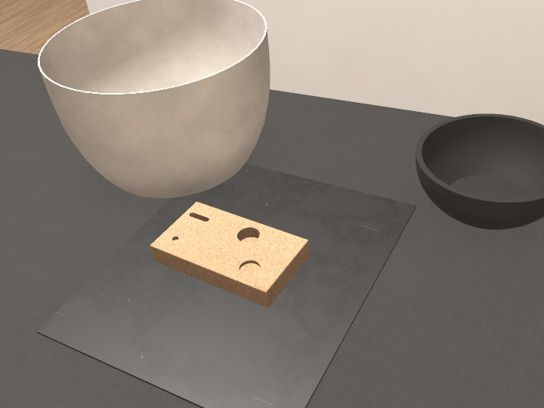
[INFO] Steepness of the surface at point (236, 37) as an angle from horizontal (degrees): 85°
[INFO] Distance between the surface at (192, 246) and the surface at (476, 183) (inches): 10.2 inches
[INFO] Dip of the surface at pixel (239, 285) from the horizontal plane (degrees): 89°
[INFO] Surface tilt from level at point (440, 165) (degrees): 55°
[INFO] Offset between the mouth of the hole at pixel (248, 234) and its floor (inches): 0.4 inches
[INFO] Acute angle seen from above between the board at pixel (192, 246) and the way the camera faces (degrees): 54°
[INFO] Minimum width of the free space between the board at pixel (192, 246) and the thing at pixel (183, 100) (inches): 0.9 inches
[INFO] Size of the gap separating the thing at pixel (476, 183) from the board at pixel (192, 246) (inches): 4.1 inches
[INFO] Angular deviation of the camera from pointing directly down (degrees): 51°
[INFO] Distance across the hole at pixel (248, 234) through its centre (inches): 0.7 inches
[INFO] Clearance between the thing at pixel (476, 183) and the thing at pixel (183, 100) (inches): 5.7 inches
